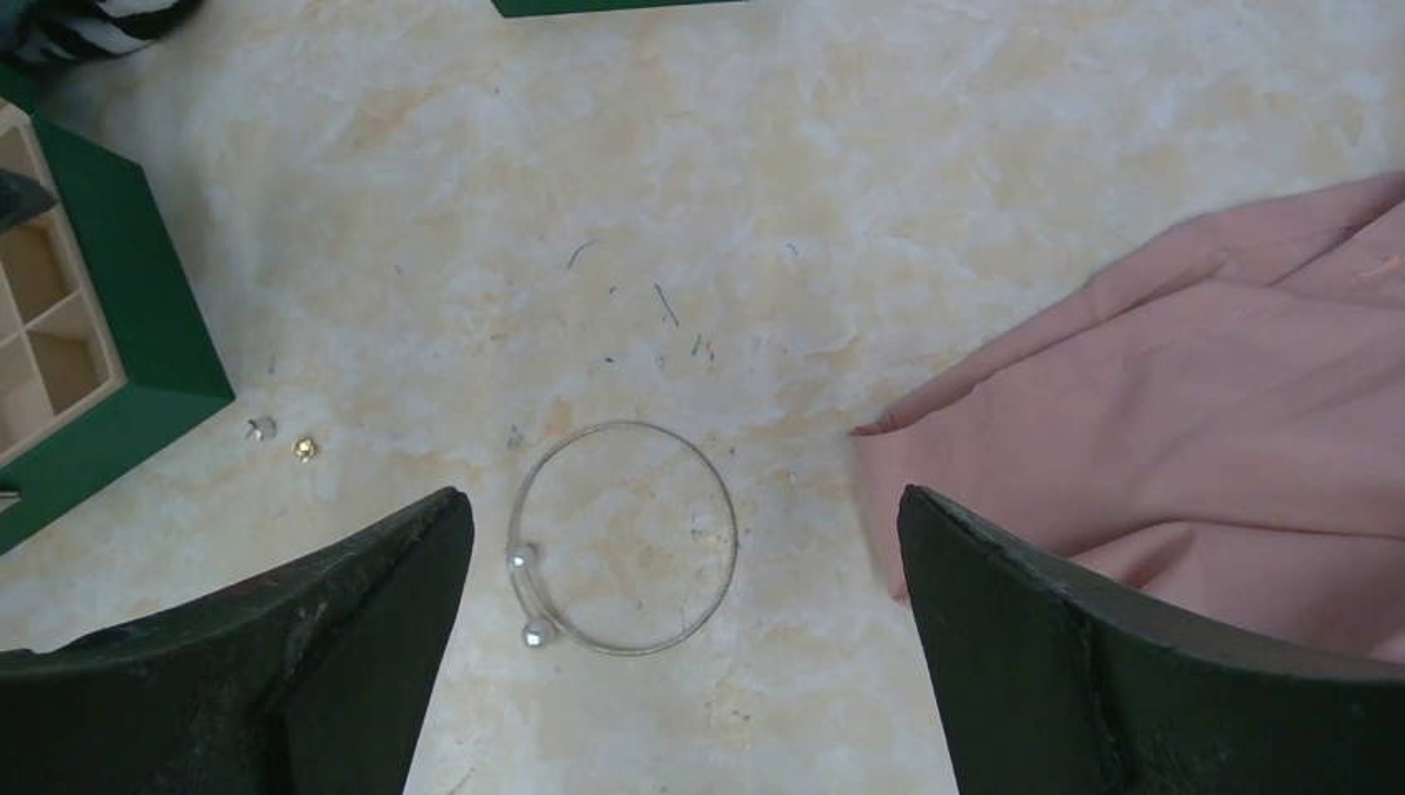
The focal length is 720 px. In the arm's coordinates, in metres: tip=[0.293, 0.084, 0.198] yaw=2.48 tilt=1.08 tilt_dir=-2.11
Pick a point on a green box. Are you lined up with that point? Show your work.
Green box: pixel (105, 338)
Where the gripper would land if lowered straight down: (777, 525)
Error right in the picture ≈ -0.316 m
Error up in the picture ≈ 0.086 m
Picture right, in the arm's axes = (cos(yaw), sin(yaw)) = (cos(2.48), sin(2.48)) = (-0.789, 0.614)
Picture up, in the arm's axes = (-sin(yaw), cos(yaw)) = (-0.614, -0.789)
Move = error right × picture right + error up × picture up = -0.316 × (-0.789, 0.614) + 0.086 × (-0.614, -0.789) = (0.197, -0.262) m
New position = tip + move = (0.293, 0.084) + (0.197, -0.262) = (0.490, -0.178) m
Distance to move = √(0.197² + (-0.262)²) = 0.328 m
Lined up (within 0.02 m)? 0.328 ≥ 0.02, so no
